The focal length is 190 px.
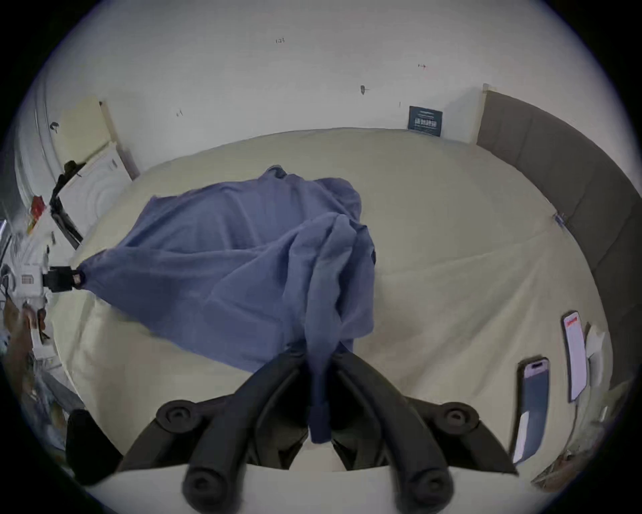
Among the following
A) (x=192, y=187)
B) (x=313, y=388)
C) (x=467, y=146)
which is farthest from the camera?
(x=467, y=146)

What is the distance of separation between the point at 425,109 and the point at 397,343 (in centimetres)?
99.4

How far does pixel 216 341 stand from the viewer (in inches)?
6.57

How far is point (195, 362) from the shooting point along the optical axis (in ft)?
0.558

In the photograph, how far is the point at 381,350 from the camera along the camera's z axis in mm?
172

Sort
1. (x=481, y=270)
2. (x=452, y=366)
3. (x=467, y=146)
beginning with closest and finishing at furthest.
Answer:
(x=452, y=366) → (x=481, y=270) → (x=467, y=146)

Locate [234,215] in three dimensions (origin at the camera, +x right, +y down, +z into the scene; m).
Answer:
(-0.126, -0.061, 0.254)

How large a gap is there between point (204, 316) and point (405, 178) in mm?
431

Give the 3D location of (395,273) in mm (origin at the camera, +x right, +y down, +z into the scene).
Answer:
(92, 20, 225)

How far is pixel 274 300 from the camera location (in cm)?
18.0

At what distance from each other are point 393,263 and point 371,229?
0.221ft

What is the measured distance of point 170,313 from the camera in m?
0.183

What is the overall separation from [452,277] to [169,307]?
1.206 feet

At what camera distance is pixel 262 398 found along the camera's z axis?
0.054 metres

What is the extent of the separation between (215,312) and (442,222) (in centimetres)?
34.8

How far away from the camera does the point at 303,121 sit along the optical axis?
0.750 metres

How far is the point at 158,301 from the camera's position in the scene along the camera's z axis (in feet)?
0.609

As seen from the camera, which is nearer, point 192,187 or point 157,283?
point 157,283

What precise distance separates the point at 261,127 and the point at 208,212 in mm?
779

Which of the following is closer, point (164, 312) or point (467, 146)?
point (164, 312)

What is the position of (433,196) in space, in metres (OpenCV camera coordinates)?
(0.218, -0.119, 0.317)

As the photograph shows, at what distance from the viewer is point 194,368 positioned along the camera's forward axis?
0.165 m

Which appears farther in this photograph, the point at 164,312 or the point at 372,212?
the point at 372,212
